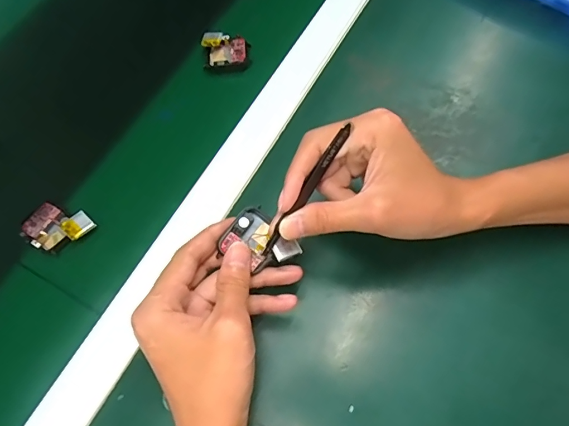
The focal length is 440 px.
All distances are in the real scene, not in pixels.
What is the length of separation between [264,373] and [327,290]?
78mm

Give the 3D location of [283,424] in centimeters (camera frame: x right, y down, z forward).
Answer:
(-0.1, 14.6, 30.3)

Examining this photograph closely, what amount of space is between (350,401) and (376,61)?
31.8 centimetres

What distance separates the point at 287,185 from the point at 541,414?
8.99 inches

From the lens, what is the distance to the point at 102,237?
1.250 ft

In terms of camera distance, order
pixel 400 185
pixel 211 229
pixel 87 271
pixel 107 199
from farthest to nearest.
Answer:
pixel 107 199 > pixel 87 271 > pixel 211 229 > pixel 400 185

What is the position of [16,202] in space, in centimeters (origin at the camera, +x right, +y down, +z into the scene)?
(-69.4, -2.7, 113.5)

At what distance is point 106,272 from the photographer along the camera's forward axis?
36.7 cm

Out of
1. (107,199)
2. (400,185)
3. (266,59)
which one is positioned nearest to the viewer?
(400,185)

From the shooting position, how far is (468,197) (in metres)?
0.290

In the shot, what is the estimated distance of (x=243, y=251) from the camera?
298 mm

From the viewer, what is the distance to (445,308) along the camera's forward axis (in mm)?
327

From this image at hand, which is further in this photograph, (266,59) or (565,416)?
(266,59)

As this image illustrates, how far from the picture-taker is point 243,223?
12.49 inches

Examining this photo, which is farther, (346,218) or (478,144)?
(478,144)

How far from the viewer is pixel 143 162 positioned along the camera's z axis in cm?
42.4

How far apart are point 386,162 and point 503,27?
295mm

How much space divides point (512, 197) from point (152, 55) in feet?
4.826

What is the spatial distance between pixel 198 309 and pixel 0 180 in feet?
3.477

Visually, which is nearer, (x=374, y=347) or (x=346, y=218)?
(x=346, y=218)

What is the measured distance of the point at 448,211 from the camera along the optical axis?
0.287 metres

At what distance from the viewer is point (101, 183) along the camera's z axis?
1.386ft

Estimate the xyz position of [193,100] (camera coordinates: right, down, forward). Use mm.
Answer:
(-92, -113, 441)
